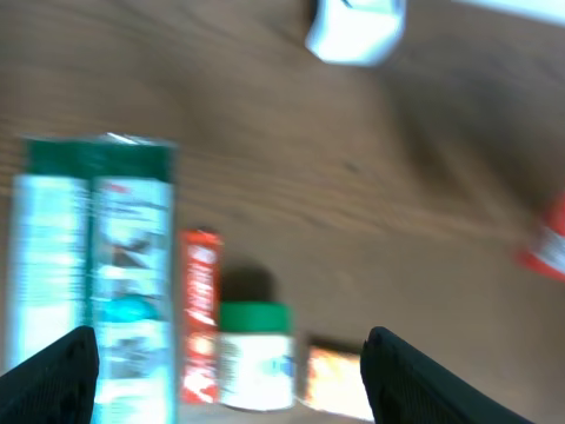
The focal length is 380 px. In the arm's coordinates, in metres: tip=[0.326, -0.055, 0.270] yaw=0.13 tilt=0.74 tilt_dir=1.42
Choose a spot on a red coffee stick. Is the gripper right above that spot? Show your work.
Red coffee stick: pixel (199, 239)
Where the gripper would land: (154, 319)
Error right in the picture ≈ 0.039 m
Error up in the picture ≈ 0.075 m
Picture right, in the arm's axes = (cos(yaw), sin(yaw)) = (cos(0.13), sin(0.13)) = (0.992, 0.130)
Picture up, in the arm's axes = (-sin(yaw), cos(yaw)) = (-0.130, 0.992)
Move = error right × picture right + error up × picture up = 0.039 × (0.992, 0.130) + 0.075 × (-0.130, 0.992) = (0.029, 0.079) m
Goal = tip + move = (0.326, -0.055) + (0.029, 0.079) = (0.355, 0.024) m
Length of the move = √(0.029² + 0.079²) = 0.084 m
Lined up (within 0.02 m)? 0.084 ≥ 0.02, so no
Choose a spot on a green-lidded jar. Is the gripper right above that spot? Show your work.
Green-lidded jar: pixel (254, 377)
Where the gripper would land: (154, 319)
Error right in the picture ≈ 0.077 m
Error up in the picture ≈ -0.043 m
Picture right, in the arm's axes = (cos(yaw), sin(yaw)) = (cos(0.13), sin(0.13)) = (0.992, 0.130)
Picture up, in the arm's axes = (-sin(yaw), cos(yaw)) = (-0.130, 0.992)
Move = error right × picture right + error up × picture up = 0.077 × (0.992, 0.130) + (-0.043) × (-0.130, 0.992) = (0.082, -0.033) m
Goal = tip + move = (0.326, -0.055) + (0.082, -0.033) = (0.408, -0.088) m
Length of the move = √(0.082² + (-0.033)²) = 0.088 m
Lined up (within 0.02 m)? 0.088 ≥ 0.02, so no
